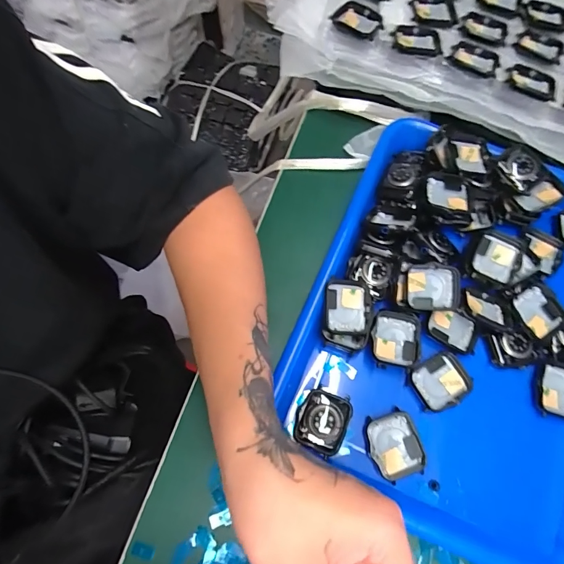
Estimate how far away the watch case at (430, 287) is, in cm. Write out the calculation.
Endpoints: (406, 287), (460, 287)
True size ≈ 4.4 cm
Size in the image = 460 - 406 = 54 px
Focal length ≈ 370 px
Depth = focal length * true size / size in the image = 370 * 4.4 / 54 = 30.1 cm
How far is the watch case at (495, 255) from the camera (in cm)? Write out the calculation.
Endpoints: (470, 247), (520, 265)
True size ≈ 4.6 cm
Size in the image = sqrt((520 - 470)^2 + (265 - 247)^2) = 53 px
Depth = focal length * true size / size in the image = 370 * 4.6 / 53 = 32.1 cm
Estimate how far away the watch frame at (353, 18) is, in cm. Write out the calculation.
Endpoints: (336, 9), (381, 29)
True size ≈ 4.9 cm
Size in the image = sqrt((381 - 336)^2 + (29 - 9)^2) = 49 px
Depth = focal length * true size / size in the image = 370 * 4.9 / 49 = 37.0 cm
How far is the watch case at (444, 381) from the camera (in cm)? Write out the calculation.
Endpoints: (426, 359), (455, 404)
True size ≈ 4.2 cm
Size in the image = sqrt((455 - 426)^2 + (404 - 359)^2) = 54 px
Depth = focal length * true size / size in the image = 370 * 4.2 / 54 = 28.8 cm
